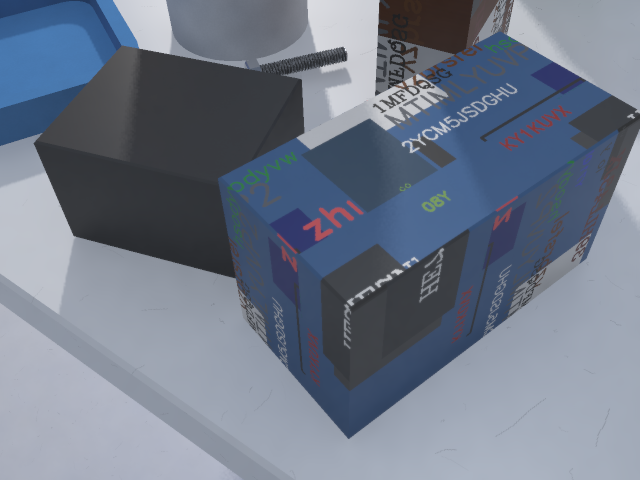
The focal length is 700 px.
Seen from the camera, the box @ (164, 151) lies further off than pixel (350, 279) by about 7cm.
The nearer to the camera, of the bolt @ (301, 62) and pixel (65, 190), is pixel (65, 190).
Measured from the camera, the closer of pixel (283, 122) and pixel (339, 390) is pixel (339, 390).
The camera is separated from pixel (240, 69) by 28cm.
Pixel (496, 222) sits 20cm from the camera.
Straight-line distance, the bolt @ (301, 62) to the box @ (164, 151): 13cm.
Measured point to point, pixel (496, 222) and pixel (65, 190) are 16cm apart.
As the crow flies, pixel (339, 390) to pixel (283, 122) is 11cm.
